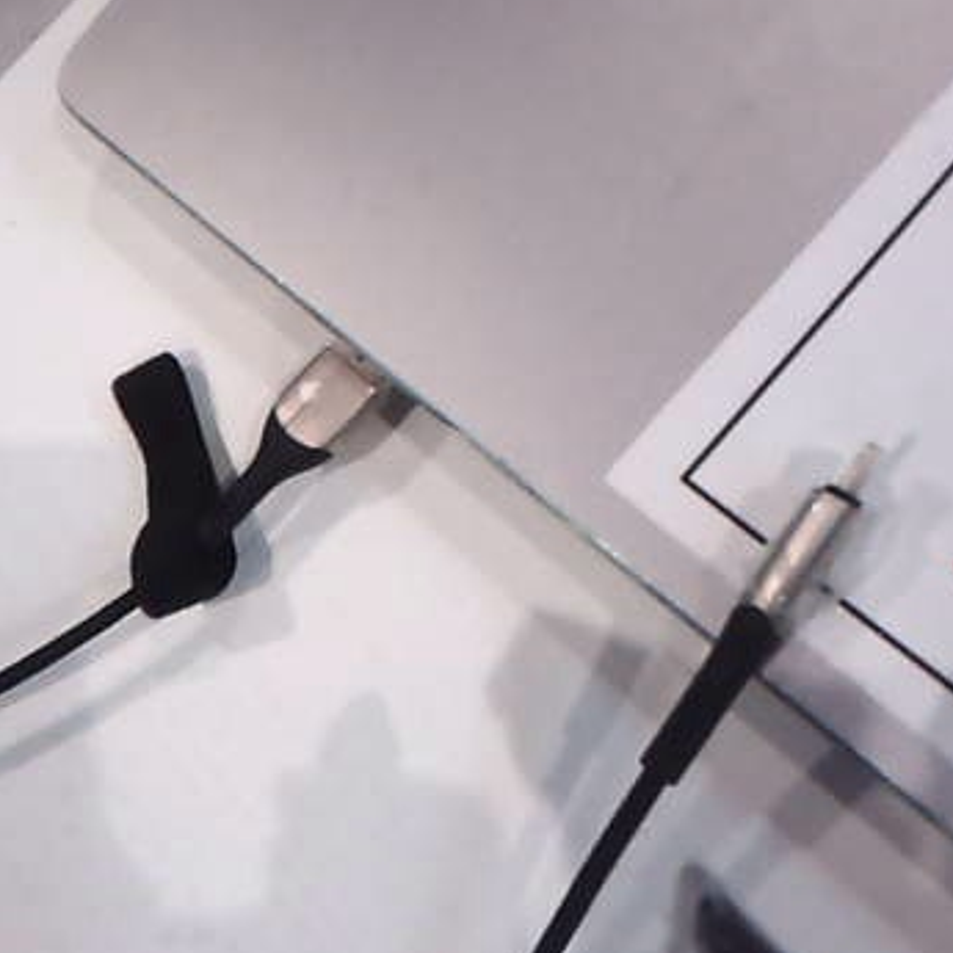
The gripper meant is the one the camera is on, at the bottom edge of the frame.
Q1. Approach-axis distance from fingertips to the silvery plug at 330,407, please. In millimeters, please. Just the number.
A1. 117

Q2. What lateral offset separates the silvery plug at 330,407 from the gripper's fingertips in millimeters? Just the number. Positive means right.
A2. +8

